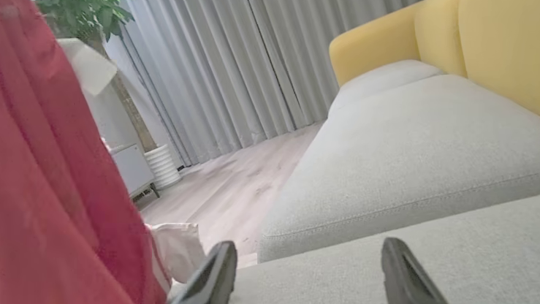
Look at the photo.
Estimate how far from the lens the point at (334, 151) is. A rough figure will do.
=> 83 cm
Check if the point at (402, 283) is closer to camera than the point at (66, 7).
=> yes
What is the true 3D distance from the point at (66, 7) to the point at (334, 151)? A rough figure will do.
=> 299 cm
